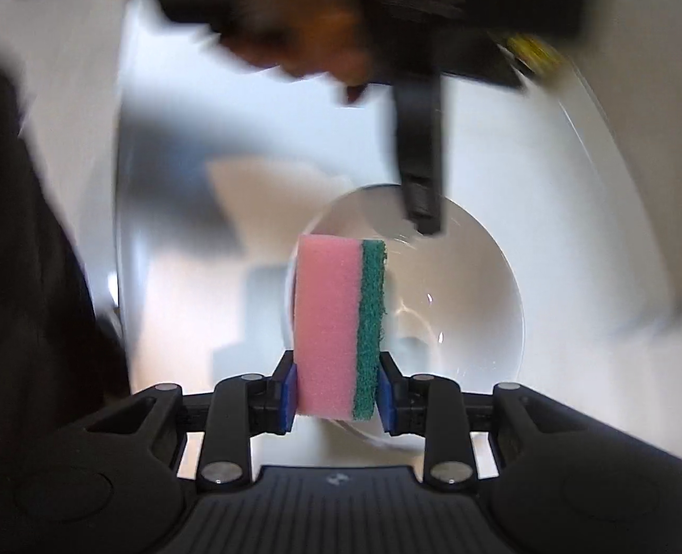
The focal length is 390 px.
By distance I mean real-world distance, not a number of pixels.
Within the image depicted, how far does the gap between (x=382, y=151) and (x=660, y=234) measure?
1.321 feet

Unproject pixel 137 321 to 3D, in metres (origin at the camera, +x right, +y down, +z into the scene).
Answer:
(-0.134, 0.030, 0.234)

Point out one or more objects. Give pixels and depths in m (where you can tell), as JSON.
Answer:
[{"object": "dark sleeve", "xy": [1, 242]}, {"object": "sponge", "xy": [340, 326], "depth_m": 0.126}, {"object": "bowl", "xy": [453, 305], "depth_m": 0.297}]

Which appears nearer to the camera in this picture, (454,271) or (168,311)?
(168,311)

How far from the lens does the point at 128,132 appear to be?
0.265 m

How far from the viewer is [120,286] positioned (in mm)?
236

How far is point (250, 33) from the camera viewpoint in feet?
0.483

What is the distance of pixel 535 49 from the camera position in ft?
1.491

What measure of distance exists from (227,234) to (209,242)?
1.4 centimetres

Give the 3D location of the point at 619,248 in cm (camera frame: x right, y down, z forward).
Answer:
(39.6, -3.6, 45.9)

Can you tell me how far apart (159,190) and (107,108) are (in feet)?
3.951

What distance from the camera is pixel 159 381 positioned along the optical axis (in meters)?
0.230

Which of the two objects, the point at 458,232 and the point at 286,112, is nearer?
the point at 458,232

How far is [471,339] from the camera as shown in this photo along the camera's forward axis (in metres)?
0.287

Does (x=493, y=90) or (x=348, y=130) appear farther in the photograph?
(x=493, y=90)

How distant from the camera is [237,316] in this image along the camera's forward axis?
0.857 ft

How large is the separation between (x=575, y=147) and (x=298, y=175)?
44.0cm

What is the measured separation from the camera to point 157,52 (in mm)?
294
